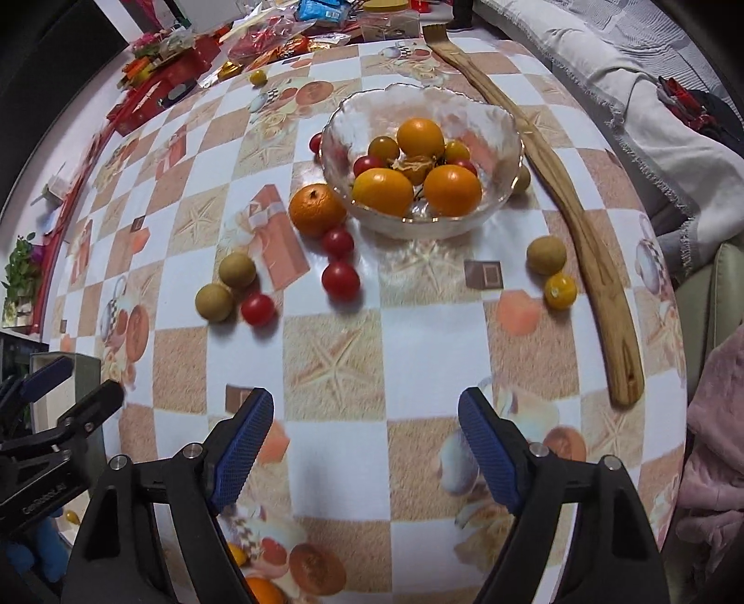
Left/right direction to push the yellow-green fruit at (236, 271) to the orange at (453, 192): right.
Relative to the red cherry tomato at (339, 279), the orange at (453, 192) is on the right in the image.
